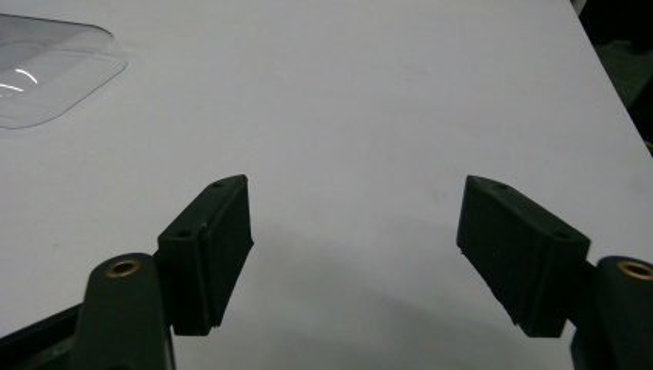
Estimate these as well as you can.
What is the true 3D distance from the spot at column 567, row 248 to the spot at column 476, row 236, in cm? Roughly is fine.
~3 cm.
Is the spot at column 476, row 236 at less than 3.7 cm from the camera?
No.
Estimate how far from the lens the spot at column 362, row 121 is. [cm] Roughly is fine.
~19 cm.
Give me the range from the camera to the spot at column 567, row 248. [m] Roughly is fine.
~0.07 m.
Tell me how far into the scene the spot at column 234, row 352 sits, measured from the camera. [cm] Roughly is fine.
~11 cm.
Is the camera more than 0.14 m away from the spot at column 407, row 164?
Yes.
